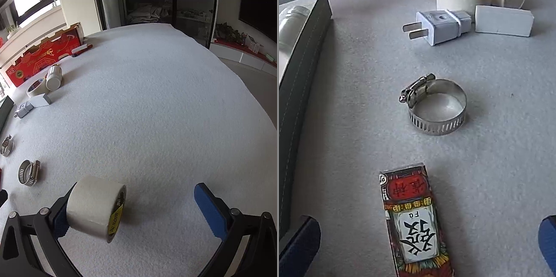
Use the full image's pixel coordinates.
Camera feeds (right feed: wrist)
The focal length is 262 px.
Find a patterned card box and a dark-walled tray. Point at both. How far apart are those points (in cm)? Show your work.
Patterned card box: pixel (420, 236), depth ≈ 10.9 cm
Dark-walled tray: pixel (286, 108), depth ≈ 13.5 cm
Gap in the image plane ≈ 9.9 cm
Depth gap = 13.5 - 10.9 = 2.6 cm
Straight-line distance = √(gap in the image plane² + depth gap²) = √(9.9² + 2.6²) = 10.2 cm
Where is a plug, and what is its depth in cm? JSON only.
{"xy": [439, 26], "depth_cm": 18.8}
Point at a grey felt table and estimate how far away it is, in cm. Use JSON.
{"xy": [520, 75], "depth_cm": 18.0}
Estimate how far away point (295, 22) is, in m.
0.166
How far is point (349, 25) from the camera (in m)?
0.227
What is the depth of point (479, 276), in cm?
10.7
